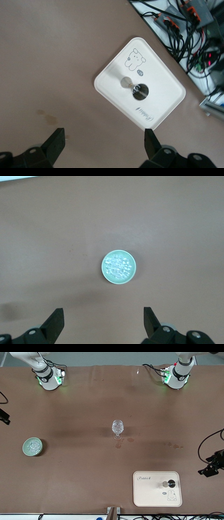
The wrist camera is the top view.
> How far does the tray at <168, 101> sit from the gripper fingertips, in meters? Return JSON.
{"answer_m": 0.420}
